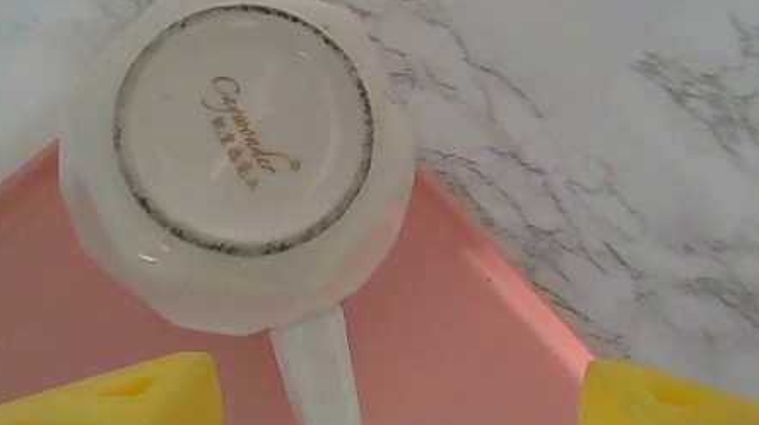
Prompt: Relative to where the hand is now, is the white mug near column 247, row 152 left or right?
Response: Looks like left.

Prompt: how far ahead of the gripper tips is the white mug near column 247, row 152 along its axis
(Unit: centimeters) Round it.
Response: I'd say 4 centimeters.

